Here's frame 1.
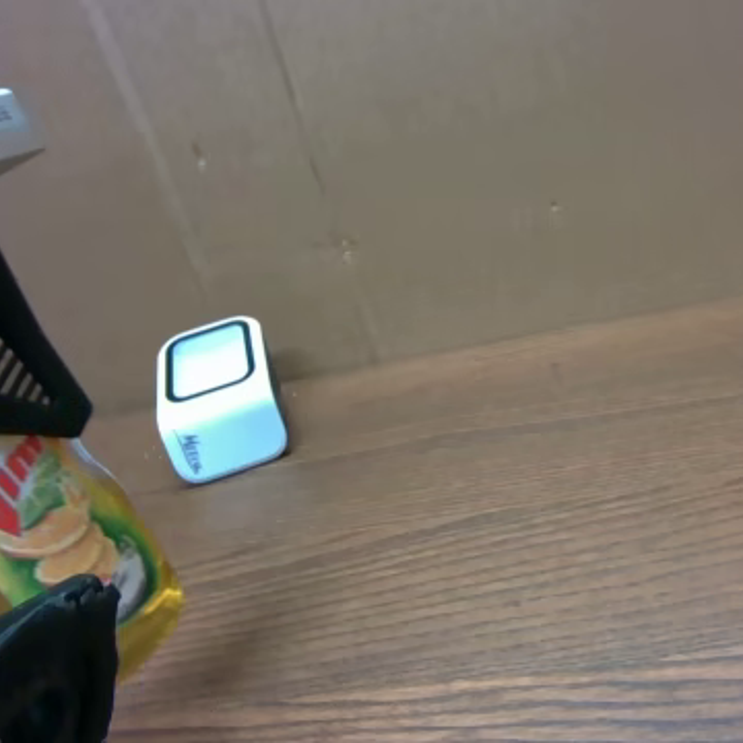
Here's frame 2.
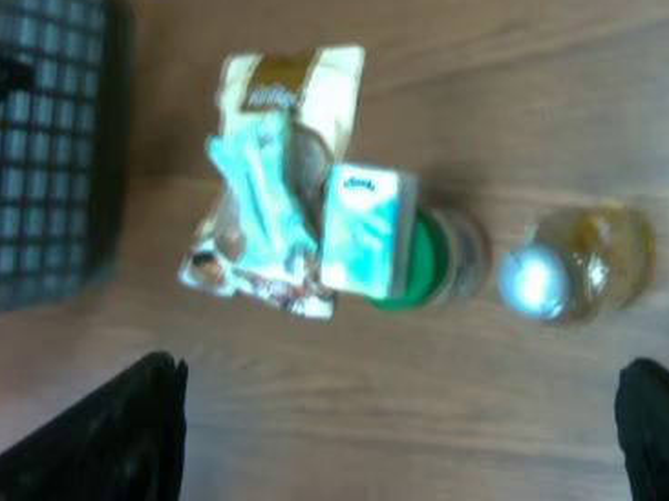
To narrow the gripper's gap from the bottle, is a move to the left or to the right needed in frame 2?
right
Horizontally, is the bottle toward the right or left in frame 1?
left
